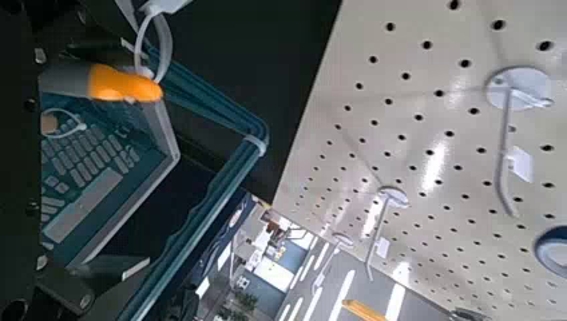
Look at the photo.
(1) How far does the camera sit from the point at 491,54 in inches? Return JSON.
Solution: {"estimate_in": 7.4}
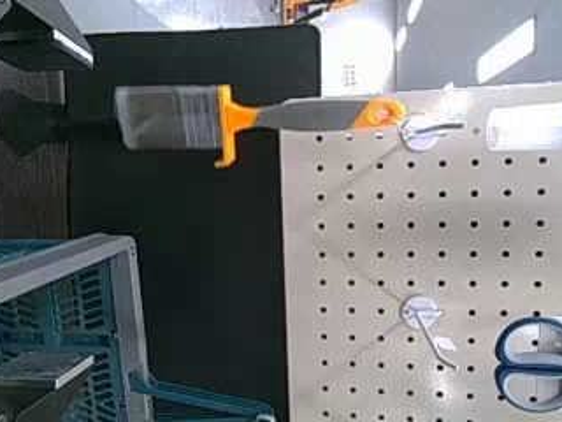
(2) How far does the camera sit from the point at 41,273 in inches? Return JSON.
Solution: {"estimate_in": 8.6}
